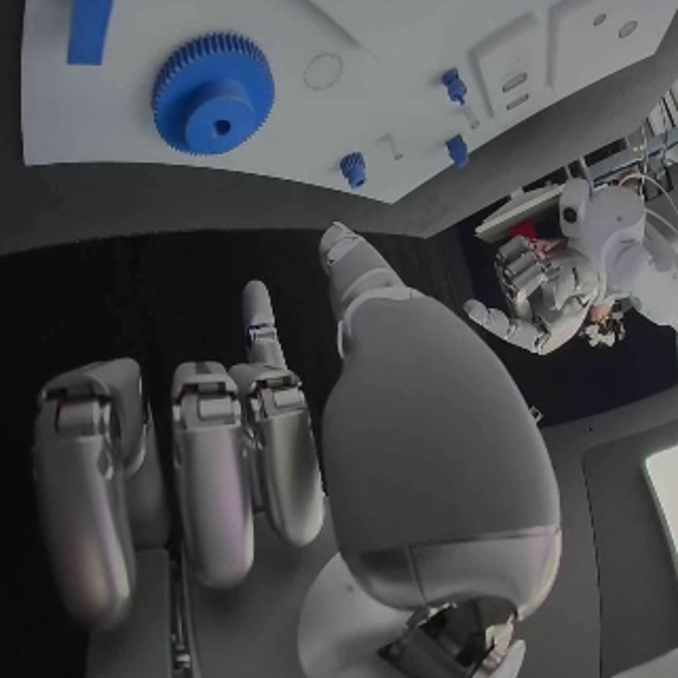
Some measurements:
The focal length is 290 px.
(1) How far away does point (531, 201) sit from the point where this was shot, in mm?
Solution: 1457 millimeters
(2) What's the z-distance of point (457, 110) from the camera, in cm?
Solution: 20.9 centimeters
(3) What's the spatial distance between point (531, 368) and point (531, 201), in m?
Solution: 1.623 meters
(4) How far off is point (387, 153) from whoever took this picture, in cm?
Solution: 24.4 centimeters
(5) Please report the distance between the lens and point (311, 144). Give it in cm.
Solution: 19.1 centimeters
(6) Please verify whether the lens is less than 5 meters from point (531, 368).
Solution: Yes
